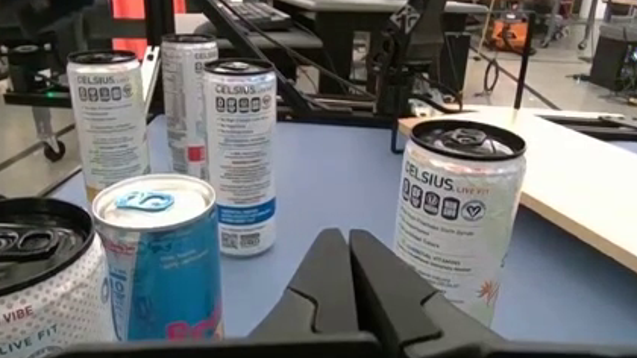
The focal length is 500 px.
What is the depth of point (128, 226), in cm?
19.4
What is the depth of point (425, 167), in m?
0.237
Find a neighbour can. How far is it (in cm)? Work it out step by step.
Position in the image: (105, 72)
Edges: (77, 127), (144, 118)
Size in the image = sqrt((144 - 77)^2 + (127 - 118)^2) = 68 px
Real size: about 5.4 cm
Distance from the camera = focal length * real size / size in the image = 500 * 5.4 / 68 = 39.7 cm
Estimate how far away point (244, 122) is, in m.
0.371
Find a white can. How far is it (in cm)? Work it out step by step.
Position in the image: (240, 79)
Edges: (208, 157), (272, 157)
Size in the image = 272 - 208 = 64 px
Real size: about 5.0 cm
Distance from the camera = focal length * real size / size in the image = 500 * 5.0 / 64 = 39.1 cm
